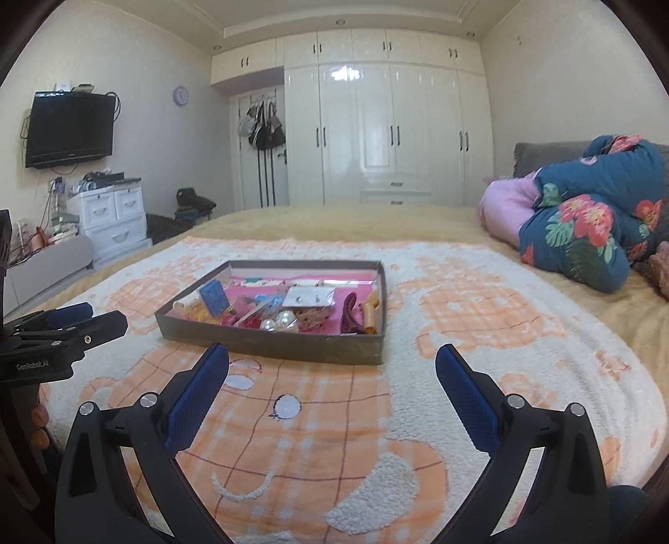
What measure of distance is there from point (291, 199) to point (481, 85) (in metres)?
2.700

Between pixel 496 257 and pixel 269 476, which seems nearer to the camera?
pixel 269 476

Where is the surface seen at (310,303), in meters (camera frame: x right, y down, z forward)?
(-0.026, 0.035, 0.312)

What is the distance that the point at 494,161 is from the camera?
90.68 inches

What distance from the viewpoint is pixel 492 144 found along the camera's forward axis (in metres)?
2.235

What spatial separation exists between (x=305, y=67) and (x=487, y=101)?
6.989 feet

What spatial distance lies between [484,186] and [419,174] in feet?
2.619

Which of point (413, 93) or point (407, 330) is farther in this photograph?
point (413, 93)

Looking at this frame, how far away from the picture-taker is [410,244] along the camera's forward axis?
2.288 ft

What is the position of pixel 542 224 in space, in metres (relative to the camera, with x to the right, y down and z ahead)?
(0.538, -0.131, 0.485)

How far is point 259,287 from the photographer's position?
0.448 metres

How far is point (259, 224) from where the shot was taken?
1.118m

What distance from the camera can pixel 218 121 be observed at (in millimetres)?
2699

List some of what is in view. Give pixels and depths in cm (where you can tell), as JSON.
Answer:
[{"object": "black flat-screen television", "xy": [69, 130]}, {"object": "amber ribbed clip", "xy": [370, 312], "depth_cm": 32.5}, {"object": "glossy cream wardrobe", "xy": [389, 126], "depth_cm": 236.8}, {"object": "bunched blue floral quilt", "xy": [594, 218]}]

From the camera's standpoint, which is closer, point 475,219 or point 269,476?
point 269,476

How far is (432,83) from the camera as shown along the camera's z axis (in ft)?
6.876

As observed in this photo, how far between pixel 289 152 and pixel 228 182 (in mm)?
1118

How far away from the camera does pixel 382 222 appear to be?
3.436 feet
